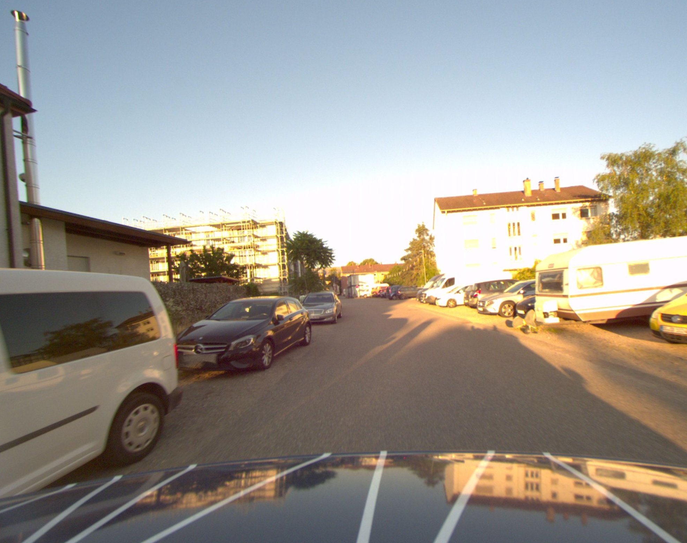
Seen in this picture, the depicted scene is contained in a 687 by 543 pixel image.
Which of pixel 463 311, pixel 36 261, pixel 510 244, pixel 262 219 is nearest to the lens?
pixel 36 261

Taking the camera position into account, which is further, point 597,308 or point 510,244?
point 510,244

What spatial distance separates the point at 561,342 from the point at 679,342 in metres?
2.65

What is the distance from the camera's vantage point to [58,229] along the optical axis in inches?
392

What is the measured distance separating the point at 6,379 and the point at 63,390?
13.5 inches

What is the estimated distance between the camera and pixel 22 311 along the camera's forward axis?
101 inches

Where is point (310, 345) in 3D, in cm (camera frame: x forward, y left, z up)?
(958, 91, -224)

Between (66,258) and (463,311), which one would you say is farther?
(463,311)

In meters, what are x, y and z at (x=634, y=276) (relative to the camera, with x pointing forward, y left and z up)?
(7.90, -8.18, -0.12)

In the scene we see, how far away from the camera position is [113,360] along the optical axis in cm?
309

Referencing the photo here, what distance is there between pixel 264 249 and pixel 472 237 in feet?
98.1

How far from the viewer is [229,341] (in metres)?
6.16

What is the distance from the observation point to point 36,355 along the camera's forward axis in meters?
2.57

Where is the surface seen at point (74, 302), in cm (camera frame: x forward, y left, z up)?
(297, 221, -27)

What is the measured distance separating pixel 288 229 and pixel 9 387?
52.0m

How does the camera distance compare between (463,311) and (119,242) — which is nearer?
(119,242)

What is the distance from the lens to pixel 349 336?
11.2 meters

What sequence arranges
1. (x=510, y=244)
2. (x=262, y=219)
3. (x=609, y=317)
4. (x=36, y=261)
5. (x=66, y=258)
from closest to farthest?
(x=609, y=317), (x=36, y=261), (x=66, y=258), (x=510, y=244), (x=262, y=219)

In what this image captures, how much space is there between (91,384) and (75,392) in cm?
15

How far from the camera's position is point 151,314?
12.4 ft

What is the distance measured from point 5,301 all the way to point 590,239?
3394 centimetres

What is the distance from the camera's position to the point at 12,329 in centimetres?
248

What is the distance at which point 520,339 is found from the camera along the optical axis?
842 centimetres
